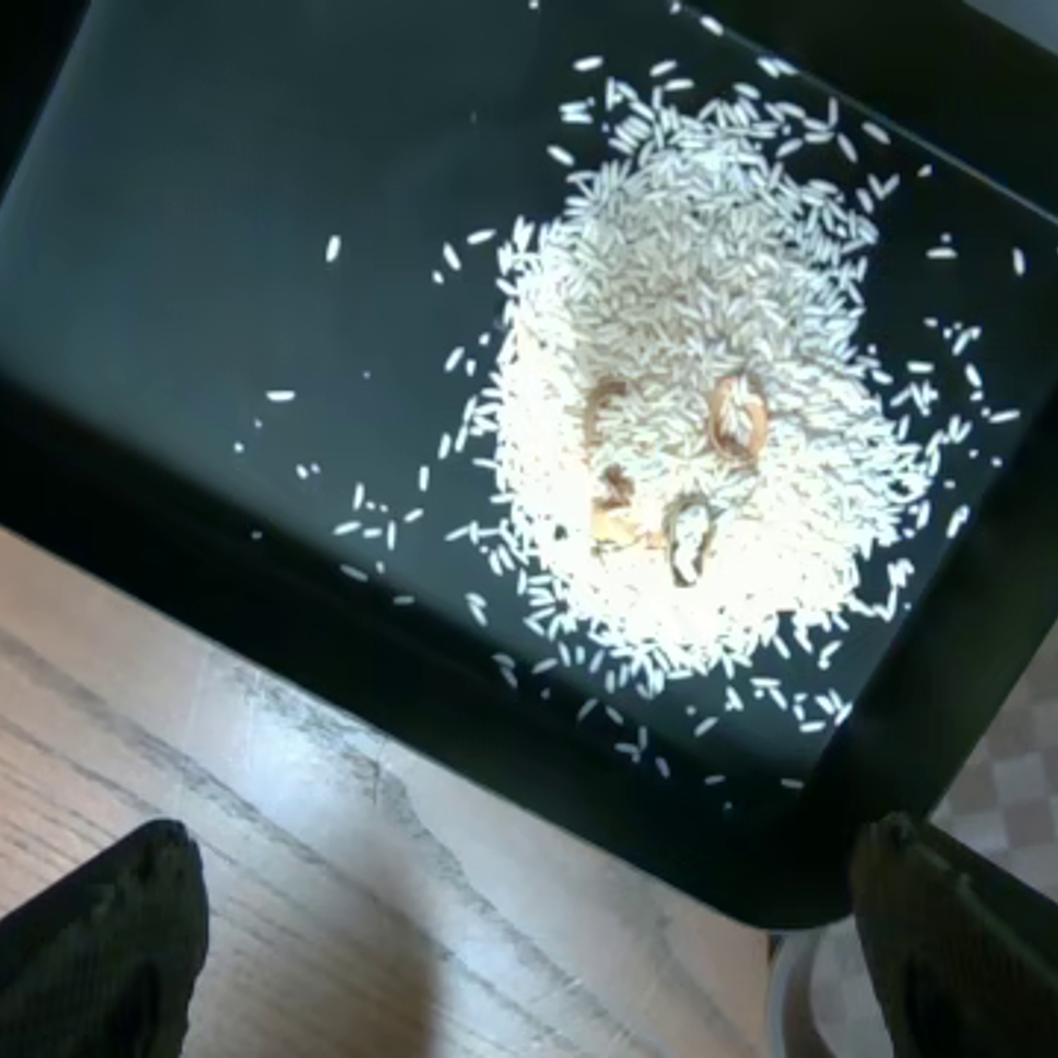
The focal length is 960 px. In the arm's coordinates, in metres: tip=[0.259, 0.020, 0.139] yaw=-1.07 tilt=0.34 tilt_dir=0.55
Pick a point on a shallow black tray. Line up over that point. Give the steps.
Shallow black tray: pixel (60, 295)
Where the gripper would land: (526, 598)
Error right in the picture ≈ -0.118 m
Error up in the picture ≈ 0.075 m
Picture right, in the arm's axes = (cos(yaw), sin(yaw)) = (cos(-1.07), sin(-1.07)) = (0.480, -0.877)
Picture up, in the arm's axes = (-sin(yaw), cos(yaw)) = (0.877, 0.480)
Move = error right · picture right + error up · picture up = -0.118 · (0.480, -0.877) + 0.075 · (0.877, 0.480) = (0.009, 0.139) m
New position = tip + move = (0.259, 0.020) + (0.009, 0.139) = (0.268, 0.159) m
Distance to move = √(0.009² + 0.139²) = 0.139 m
Lined up before moving (within 0.02 m)? 0.139 ≥ 0.02, so no
